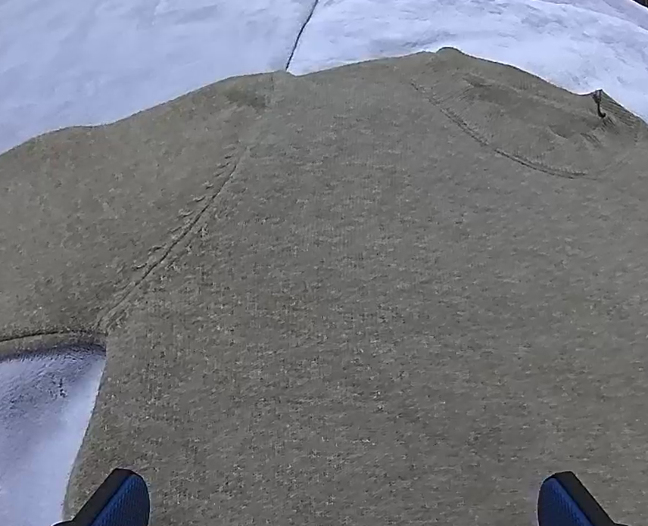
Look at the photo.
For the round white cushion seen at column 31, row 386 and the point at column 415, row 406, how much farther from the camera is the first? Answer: Round white cushion not visible
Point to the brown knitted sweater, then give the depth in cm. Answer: column 375, row 292, 18.8 cm
